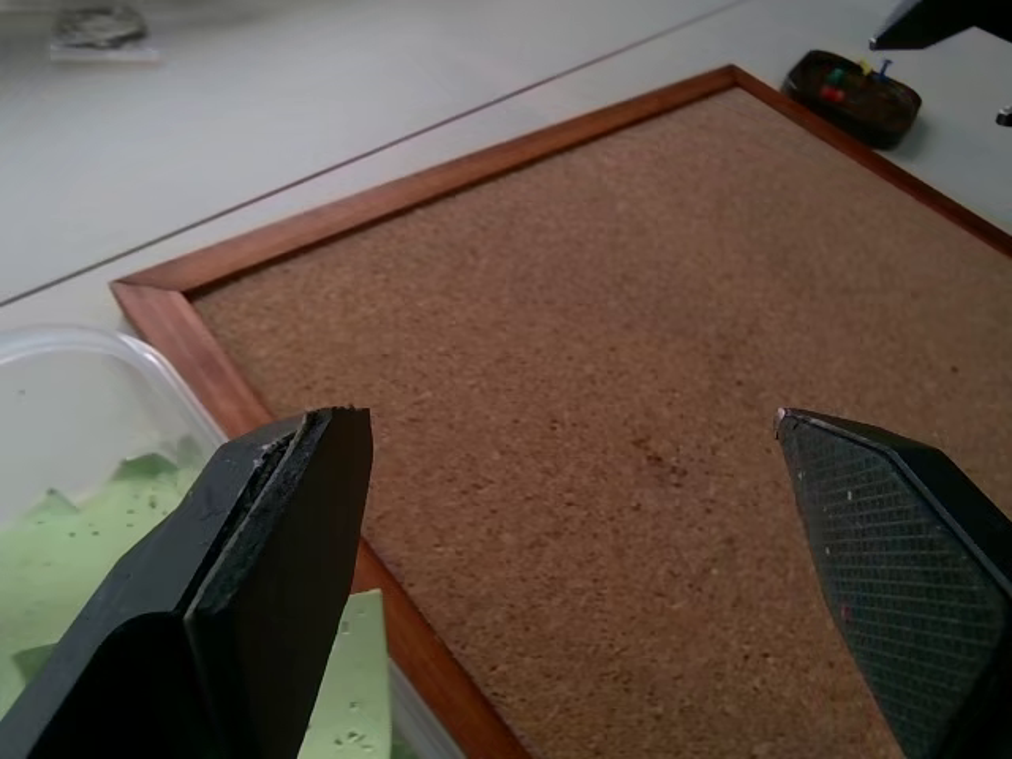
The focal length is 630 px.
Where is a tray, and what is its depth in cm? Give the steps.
Pixel: (854, 95)
Opposite edges: (792, 67), (911, 126)
Span in the image = √((911 - 792)² + (126 - 67)²) = 133 px
Actual span ≈ 8.6 cm
Depth = focal length · actual span / span in the image = 630 · 8.6 / 133 = 40.7 cm
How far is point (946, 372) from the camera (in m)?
0.276
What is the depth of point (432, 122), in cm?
32.3
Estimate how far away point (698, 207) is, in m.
0.320
